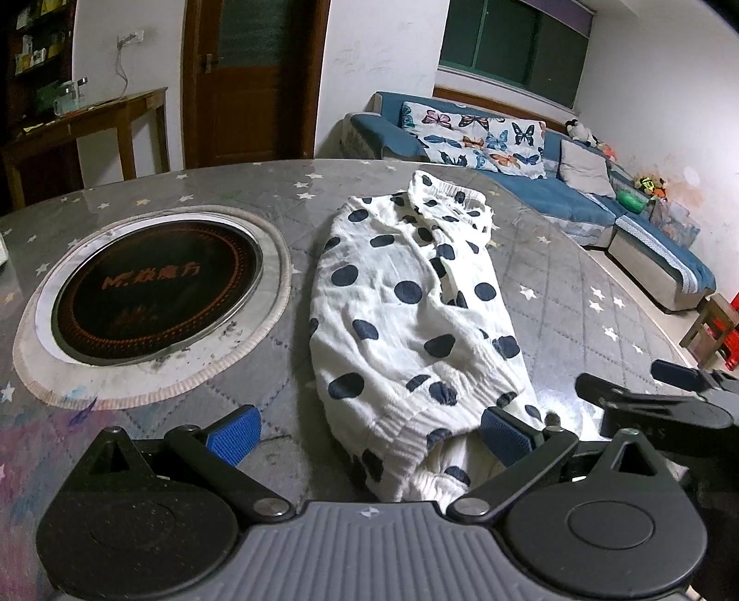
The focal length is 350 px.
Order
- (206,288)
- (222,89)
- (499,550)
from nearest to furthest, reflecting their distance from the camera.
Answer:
(499,550) → (206,288) → (222,89)

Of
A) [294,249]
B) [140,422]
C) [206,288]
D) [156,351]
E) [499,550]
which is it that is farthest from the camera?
[294,249]

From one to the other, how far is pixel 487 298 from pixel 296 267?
17.9cm

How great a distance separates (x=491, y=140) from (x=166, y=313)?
235.3 cm

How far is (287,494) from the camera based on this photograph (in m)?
0.165

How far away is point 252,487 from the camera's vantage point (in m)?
0.067

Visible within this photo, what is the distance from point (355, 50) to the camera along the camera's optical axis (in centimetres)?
161.8

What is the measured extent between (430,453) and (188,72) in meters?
2.303

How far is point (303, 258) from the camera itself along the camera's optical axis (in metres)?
0.333

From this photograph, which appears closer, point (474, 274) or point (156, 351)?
point (156, 351)

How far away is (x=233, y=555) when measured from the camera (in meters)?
0.044

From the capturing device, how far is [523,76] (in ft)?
8.149

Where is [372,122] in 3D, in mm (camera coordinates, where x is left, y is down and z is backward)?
(-6, -1065, -1590)

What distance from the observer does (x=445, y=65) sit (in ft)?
7.528

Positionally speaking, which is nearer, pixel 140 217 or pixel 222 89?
pixel 140 217

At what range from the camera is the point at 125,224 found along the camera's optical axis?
35.9 centimetres

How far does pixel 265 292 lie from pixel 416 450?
20.3 cm

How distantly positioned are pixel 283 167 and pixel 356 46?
1.788 metres

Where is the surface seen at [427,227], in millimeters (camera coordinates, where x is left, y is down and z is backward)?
(-57, -98, -333)

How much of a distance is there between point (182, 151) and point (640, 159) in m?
3.783

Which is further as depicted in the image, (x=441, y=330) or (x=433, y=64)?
(x=433, y=64)

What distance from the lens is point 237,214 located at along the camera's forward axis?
1.290 feet

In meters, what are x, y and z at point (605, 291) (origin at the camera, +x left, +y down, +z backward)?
(-0.313, -0.045, -0.382)
